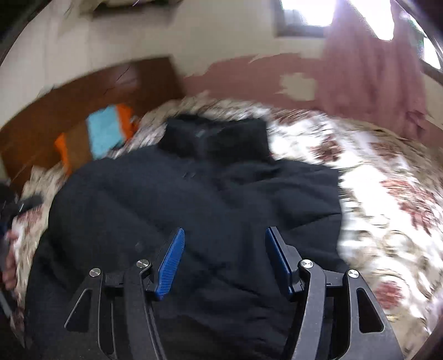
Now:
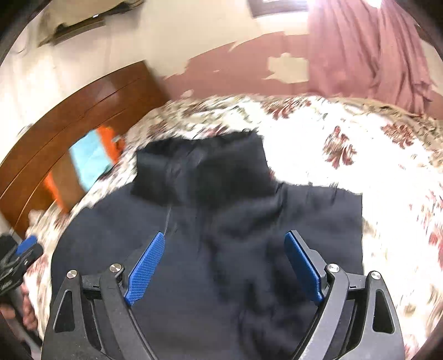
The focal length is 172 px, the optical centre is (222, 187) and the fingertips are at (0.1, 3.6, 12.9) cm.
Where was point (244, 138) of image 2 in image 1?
[253, 120]
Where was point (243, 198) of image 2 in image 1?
[248, 160]
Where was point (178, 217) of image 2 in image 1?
[196, 166]
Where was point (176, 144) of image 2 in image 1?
[201, 119]
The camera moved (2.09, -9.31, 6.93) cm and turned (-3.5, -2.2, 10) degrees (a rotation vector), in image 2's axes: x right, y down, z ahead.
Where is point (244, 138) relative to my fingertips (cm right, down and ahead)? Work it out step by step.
In image 1: (253, 120)
Lens distortion: too large to triangulate
Depth ≈ 24.2 cm
Right of the camera = (x - centre x) × depth / focal length = (244 - 222) × 24.2 / 172 = 3.1 cm
Down from the camera = (y - centre y) × depth / focal length = (138 - 187) × 24.2 / 172 = -6.9 cm
Offset = (right, down, depth) - fingertips = (3.1, -6.9, 24.2) - (0.1, 3.6, 12.9) = (3.0, -10.5, 11.3) cm
Would closing now pinch that exact spot? no
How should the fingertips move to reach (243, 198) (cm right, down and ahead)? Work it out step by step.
In image 1: (248, 160)
Lens distortion: small
Corrected for the turn = (248, 160) rotated by (3.5, 2.2, -10) degrees = (249, 144)
Shift in y = 144 - 198 = -54 px
Pixels from centre = 144 - 187 = -43 px
Depth = (focal length × move down - pixels from centre × move ahead) / shift = (172 × (-9.31) - (-43) × 6.93) / (-54) = (-1601.32 - (-297.99)) / (-54) = -1303.33 / (-54) = 24.1 cm
Right of the camera = (x - centre x) × depth / focal length = (243 - 222) × 24.1 / 172 = 2.9 cm
Down from the camera = (y - centre y) × depth / focal length = (198 - 187) × 24.1 / 172 = 1.5 cm
Offset = (right, down, depth) - fingertips = (2.9, 1.5, 24.1) - (0.1, 3.6, 12.9) = (2.8, -2.1, 11.2) cm
Would closing now pinch that exact spot? no
